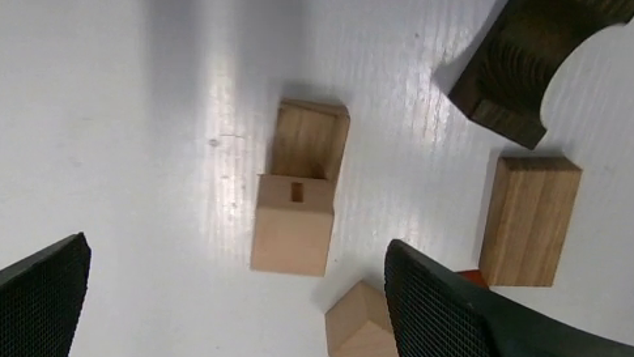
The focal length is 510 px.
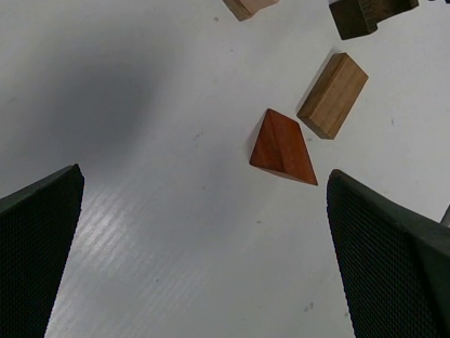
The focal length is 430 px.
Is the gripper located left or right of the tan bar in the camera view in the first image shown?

Left.

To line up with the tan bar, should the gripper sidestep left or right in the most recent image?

Right.

